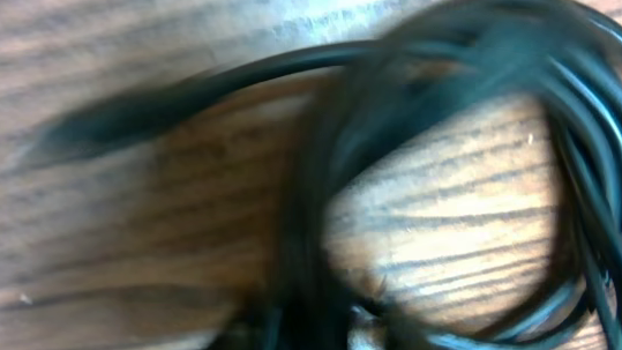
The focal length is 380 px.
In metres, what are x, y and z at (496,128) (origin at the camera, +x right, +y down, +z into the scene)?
(0.051, -0.013, 0.101)

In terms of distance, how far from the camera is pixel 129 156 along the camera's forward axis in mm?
90

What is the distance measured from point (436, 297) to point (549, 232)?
40mm

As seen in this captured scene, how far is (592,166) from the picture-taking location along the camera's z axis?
3.96 inches

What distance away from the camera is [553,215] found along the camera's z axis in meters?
0.108

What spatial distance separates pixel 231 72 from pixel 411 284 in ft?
0.244

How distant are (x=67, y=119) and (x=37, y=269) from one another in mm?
37

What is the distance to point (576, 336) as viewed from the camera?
0.116 meters

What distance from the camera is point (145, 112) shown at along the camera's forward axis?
0.089m

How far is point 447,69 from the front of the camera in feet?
0.307

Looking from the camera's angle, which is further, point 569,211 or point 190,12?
point 569,211

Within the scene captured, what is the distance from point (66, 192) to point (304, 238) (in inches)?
2.24

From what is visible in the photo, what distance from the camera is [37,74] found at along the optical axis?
8.5cm

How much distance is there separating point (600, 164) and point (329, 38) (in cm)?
8.2

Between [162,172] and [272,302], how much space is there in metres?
0.043

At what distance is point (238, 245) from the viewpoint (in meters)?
0.096

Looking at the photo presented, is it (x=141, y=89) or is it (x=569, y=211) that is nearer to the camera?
(x=141, y=89)

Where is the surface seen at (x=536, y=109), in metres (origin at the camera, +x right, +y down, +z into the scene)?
(0.063, -0.018, 0.101)

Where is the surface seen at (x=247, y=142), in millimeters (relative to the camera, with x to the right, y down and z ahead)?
(-15, -8, 93)

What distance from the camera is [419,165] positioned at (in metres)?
0.099
